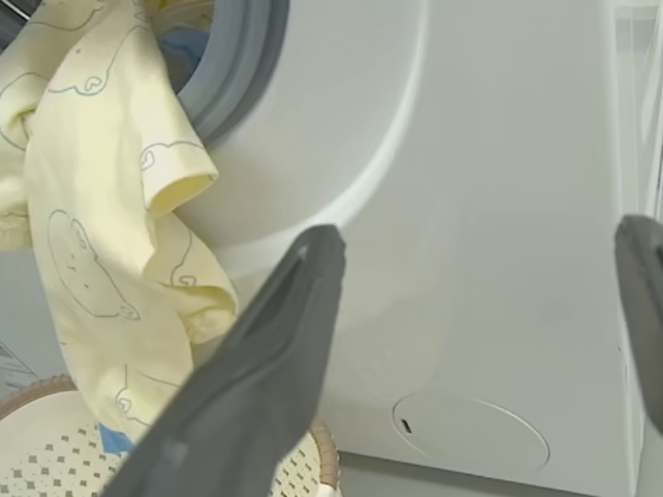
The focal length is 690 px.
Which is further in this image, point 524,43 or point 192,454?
point 524,43

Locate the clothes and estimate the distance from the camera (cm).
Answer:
(80, 210), 39.4 cm

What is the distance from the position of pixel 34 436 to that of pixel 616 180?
1.579ft

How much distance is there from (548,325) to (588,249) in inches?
2.53

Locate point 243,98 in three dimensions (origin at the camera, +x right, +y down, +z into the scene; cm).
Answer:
(-4.4, -7.5, 35.0)

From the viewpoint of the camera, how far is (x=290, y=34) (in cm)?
31.1

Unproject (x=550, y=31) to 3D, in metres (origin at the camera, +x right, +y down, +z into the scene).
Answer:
(0.078, -0.078, 0.231)

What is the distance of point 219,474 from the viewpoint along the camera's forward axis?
2.94 inches

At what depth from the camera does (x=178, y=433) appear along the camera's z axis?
7.7 centimetres

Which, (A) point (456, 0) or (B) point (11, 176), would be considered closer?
(A) point (456, 0)

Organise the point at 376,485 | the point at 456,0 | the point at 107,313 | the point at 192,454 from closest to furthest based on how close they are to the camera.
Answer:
the point at 192,454 < the point at 456,0 < the point at 107,313 < the point at 376,485

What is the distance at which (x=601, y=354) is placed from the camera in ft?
1.158

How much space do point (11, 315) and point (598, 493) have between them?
0.465 meters

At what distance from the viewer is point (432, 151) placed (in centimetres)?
29.7

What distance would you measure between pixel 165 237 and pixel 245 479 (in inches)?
13.63

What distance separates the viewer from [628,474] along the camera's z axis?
1.415 ft

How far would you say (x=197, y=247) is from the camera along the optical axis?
43.0 centimetres

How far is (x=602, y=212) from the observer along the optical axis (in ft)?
0.926
